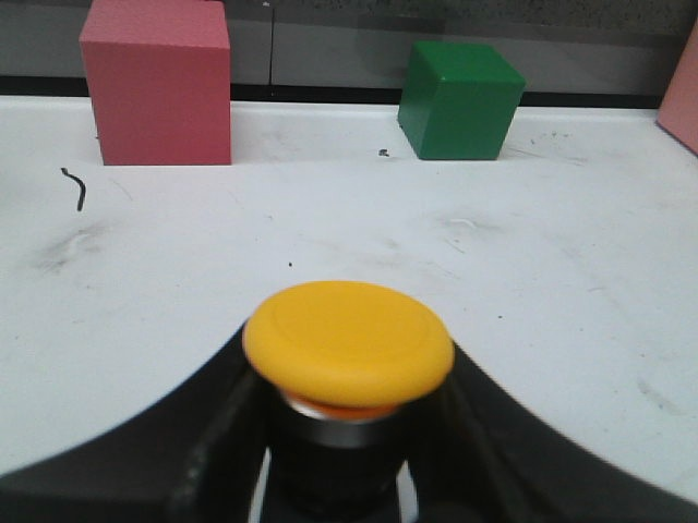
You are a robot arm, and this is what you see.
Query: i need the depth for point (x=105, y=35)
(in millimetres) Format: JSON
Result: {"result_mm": 221}
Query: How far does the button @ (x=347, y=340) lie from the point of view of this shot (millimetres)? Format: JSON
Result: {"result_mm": 98}
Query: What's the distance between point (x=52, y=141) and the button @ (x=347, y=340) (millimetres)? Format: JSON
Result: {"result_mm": 230}
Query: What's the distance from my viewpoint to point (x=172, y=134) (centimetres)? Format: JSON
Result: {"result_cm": 25.1}
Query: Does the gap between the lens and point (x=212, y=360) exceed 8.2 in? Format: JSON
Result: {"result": false}
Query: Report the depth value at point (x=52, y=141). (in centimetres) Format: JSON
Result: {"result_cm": 26.4}
